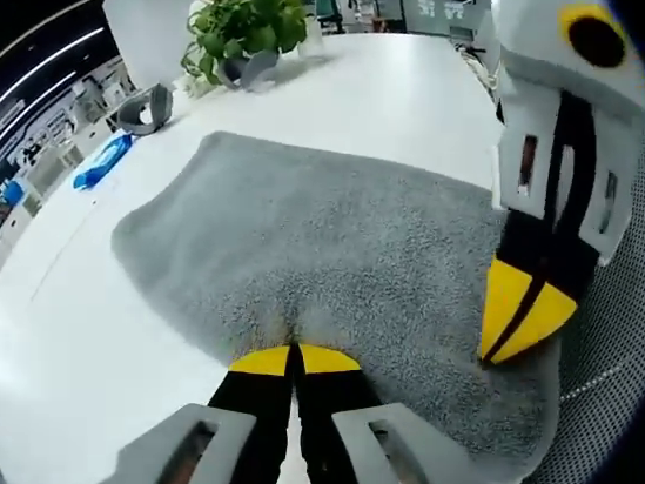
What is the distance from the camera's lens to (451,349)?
100mm

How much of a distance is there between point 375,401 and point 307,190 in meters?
0.139

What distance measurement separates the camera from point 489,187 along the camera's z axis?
183 millimetres

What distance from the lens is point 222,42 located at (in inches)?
16.50

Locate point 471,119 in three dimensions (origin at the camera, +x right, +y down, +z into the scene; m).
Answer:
(0.208, -0.164, 0.265)

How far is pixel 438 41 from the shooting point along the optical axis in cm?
84.8

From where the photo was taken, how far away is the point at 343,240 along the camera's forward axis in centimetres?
14.5

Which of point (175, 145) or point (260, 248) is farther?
point (175, 145)

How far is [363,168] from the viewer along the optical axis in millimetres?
173

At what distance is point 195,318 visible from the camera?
0.132 meters

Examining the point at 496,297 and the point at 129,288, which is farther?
the point at 129,288

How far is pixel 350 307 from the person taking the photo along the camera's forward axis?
0.121 metres

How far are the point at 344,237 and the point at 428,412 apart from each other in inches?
4.22

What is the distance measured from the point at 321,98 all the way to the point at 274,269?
0.331 m

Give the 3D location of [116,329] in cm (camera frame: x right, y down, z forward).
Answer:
(-16.5, 7.4, 14.1)

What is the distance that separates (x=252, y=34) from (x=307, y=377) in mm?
642

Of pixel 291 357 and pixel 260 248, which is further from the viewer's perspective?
pixel 260 248

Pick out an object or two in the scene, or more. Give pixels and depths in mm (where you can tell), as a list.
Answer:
- white box [153,6]
- grey towel [326,229]: 152 mm
- potted plant [244,24]: 395 mm
- grey roll [149,108]
- white table [89,300]
